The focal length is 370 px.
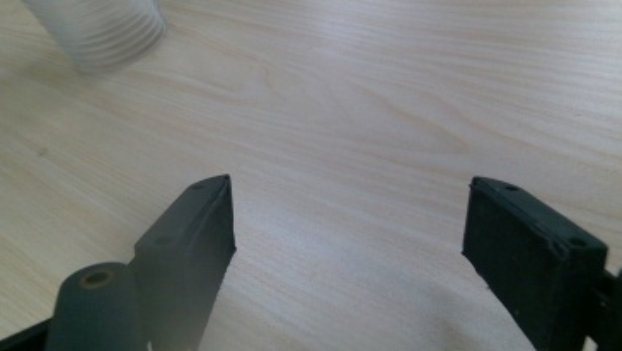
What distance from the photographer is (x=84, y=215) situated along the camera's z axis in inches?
6.90

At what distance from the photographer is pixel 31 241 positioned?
17.2 cm

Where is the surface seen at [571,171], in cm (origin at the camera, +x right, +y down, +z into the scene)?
(10.6, -0.2, 14.8)

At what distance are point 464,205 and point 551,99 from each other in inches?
2.89

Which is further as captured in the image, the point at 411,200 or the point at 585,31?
the point at 585,31

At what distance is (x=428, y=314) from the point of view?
0.126m

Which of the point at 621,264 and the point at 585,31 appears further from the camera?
the point at 585,31

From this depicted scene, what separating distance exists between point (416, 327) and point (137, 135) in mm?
168

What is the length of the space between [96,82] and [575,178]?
0.266 meters

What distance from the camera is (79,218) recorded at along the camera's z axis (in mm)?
175

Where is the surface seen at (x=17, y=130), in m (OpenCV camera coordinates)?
(-0.175, -0.027, 0.222)

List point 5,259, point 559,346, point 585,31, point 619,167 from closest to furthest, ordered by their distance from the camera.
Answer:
point 559,346 < point 619,167 < point 5,259 < point 585,31

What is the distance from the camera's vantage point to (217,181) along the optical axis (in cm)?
9.8

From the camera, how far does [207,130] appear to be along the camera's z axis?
0.640 ft

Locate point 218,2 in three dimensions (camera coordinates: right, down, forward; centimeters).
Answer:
(-6.7, -12.6, 27.1)

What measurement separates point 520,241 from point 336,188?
92mm

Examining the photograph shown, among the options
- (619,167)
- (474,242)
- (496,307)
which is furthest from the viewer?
(619,167)

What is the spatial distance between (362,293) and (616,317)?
0.082 meters

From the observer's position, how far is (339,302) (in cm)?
13.3

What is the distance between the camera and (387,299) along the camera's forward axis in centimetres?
13.1

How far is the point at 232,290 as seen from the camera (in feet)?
0.468

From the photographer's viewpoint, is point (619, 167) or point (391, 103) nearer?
point (619, 167)

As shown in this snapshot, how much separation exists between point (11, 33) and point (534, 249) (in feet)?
1.246
